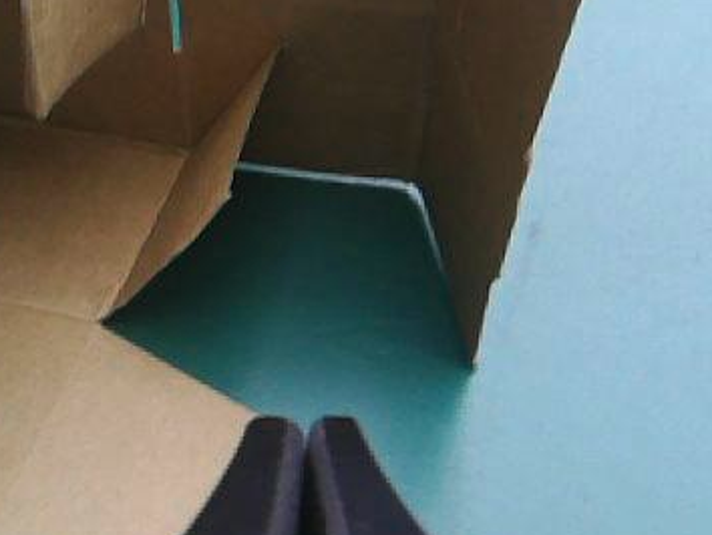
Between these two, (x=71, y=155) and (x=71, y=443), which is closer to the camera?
(x=71, y=443)

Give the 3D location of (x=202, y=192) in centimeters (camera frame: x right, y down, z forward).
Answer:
(-6.1, -3.0, 38.8)

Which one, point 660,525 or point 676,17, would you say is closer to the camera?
point 660,525

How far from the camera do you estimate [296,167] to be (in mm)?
453

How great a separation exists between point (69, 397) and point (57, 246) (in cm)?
7.6

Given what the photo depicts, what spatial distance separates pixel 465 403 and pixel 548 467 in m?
0.037

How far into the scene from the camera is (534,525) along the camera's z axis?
13.74 inches

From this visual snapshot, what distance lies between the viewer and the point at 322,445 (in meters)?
0.109

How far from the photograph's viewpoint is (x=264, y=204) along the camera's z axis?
0.438m

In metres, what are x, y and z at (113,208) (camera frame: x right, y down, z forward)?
(-0.105, -0.026, 0.426)

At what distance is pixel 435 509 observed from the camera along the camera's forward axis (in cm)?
35.0

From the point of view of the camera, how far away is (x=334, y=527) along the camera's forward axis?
9.3 centimetres

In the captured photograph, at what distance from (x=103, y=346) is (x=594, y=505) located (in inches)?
7.40

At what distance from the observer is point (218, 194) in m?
0.367

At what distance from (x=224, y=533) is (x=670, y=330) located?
1.135 feet

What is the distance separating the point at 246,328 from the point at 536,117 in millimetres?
147

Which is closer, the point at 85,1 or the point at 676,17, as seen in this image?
the point at 85,1

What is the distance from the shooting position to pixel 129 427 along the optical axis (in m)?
0.357

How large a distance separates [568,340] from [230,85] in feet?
0.576

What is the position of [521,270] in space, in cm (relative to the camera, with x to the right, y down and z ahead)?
(6.9, 0.1, 42.3)

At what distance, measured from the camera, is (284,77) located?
16.42 inches
